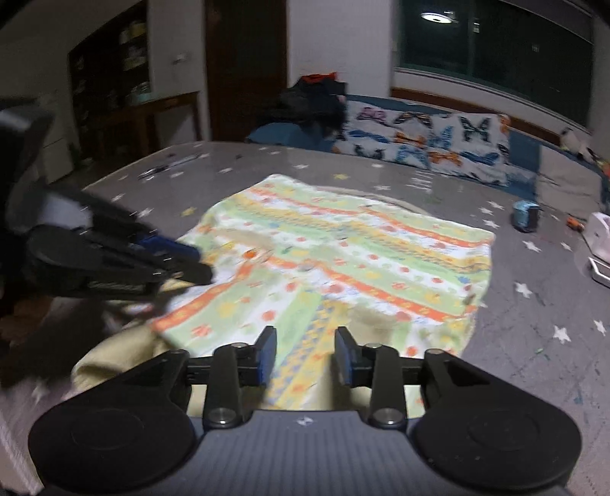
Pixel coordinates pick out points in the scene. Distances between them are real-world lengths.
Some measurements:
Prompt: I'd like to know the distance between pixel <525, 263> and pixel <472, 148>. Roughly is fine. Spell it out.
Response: One hundred sixty centimetres

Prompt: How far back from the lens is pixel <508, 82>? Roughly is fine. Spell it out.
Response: One hundred sixty-nine centimetres

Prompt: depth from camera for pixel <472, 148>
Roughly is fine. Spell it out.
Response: One hundred forty-six centimetres

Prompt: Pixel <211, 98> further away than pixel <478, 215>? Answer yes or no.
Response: Yes

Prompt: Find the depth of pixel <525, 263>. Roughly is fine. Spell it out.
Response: Twenty-seven centimetres

